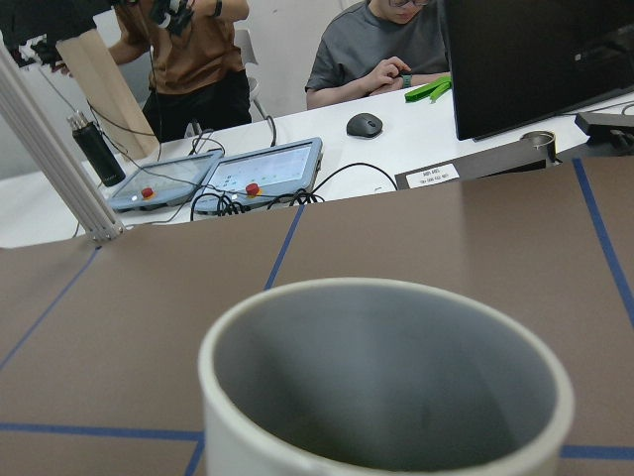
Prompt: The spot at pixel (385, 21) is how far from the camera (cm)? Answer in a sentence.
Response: From where the picture was taken, the spot at pixel (385, 21) is about 140.7 cm away.

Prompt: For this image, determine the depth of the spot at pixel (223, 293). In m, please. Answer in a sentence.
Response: The distance between the lens and the spot at pixel (223, 293) is 0.633 m.

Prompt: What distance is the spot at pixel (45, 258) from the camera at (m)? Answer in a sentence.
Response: Along the camera's viewing axis, the spot at pixel (45, 258) is 0.903 m out.

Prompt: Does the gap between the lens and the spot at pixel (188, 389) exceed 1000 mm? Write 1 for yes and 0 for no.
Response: 0

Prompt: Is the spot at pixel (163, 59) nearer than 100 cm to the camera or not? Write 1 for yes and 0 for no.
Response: 0

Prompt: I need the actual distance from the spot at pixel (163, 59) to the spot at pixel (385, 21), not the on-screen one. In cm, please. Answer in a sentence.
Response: Measured point to point, the spot at pixel (163, 59) and the spot at pixel (385, 21) are 84.3 cm apart.

